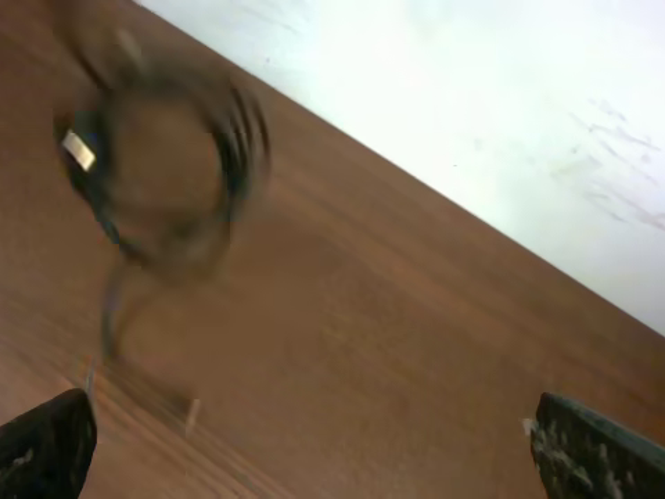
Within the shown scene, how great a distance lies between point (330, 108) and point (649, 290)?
441 mm

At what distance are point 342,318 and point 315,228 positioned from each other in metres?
0.109

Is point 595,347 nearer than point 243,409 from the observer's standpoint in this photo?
No

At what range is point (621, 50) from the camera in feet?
1.211

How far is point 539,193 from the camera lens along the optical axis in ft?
1.685

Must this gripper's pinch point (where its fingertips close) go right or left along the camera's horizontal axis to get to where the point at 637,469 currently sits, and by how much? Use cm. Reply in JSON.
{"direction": "right", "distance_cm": 4.8}

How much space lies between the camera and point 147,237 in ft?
1.507

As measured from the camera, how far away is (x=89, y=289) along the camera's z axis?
0.422 meters

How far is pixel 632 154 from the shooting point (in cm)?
43.0

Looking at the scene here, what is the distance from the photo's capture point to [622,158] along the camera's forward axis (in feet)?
1.432

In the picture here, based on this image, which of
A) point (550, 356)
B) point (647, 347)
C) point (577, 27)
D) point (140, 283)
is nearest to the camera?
point (577, 27)

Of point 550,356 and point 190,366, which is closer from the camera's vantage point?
point 190,366

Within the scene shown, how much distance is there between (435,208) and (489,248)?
0.274 feet

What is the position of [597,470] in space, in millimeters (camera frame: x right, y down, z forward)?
(44, 37, 76)

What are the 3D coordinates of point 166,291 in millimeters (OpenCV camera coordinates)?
(-165, 42, 441)

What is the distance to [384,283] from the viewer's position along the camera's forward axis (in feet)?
1.676

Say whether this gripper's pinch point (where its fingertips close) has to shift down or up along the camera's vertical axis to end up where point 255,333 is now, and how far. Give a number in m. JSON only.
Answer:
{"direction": "down", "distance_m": 0.049}

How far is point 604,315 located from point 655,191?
0.622 feet

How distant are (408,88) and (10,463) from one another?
0.493 metres

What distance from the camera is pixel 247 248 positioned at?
1.588 ft

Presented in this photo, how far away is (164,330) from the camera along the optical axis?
42.5cm

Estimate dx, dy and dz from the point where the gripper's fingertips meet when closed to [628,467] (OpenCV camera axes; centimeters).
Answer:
(4.8, -0.2, -2.6)

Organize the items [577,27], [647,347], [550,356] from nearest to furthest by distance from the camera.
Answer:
1. [577,27]
2. [550,356]
3. [647,347]

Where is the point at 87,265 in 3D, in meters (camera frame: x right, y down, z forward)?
(-0.241, 0.016, 0.431)

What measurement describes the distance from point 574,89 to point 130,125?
463 mm

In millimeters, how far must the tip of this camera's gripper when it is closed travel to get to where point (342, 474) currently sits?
362

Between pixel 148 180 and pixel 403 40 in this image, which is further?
pixel 148 180
